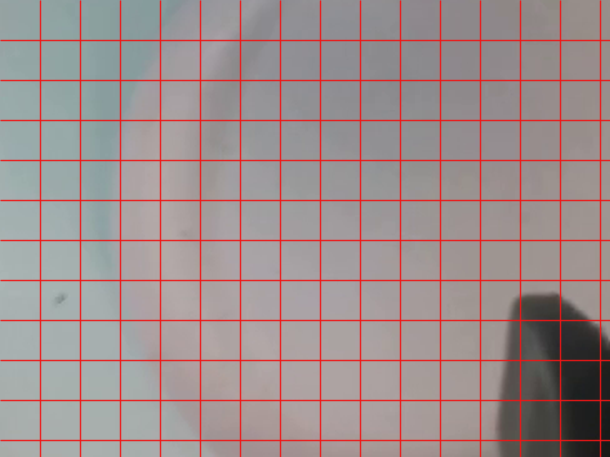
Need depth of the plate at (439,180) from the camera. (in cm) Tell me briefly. The plate at (439,180) is at a depth of 29.1 centimetres.
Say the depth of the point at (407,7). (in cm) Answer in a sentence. The point at (407,7) lies at roughly 30.1 centimetres from the camera.
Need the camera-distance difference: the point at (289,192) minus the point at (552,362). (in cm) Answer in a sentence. The offset in depth of the point at (289,192) relative to the point at (552,362) is 21.2 centimetres.
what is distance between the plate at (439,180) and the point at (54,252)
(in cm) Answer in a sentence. From the plate at (439,180) to the point at (54,252) it is 13.3 centimetres.
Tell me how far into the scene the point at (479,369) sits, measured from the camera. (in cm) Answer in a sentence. The camera's distance to the point at (479,369) comes out to 27.9 centimetres.
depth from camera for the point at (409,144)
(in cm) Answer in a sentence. The camera's distance to the point at (409,144) comes out to 29.6 centimetres.
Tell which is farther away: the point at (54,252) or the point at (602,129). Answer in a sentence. Looking at the point at (54,252) and the point at (602,129), the one further back is the point at (54,252).
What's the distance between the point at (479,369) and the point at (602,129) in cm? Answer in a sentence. The segment joining the point at (479,369) and the point at (602,129) has a length of 7.1 centimetres.
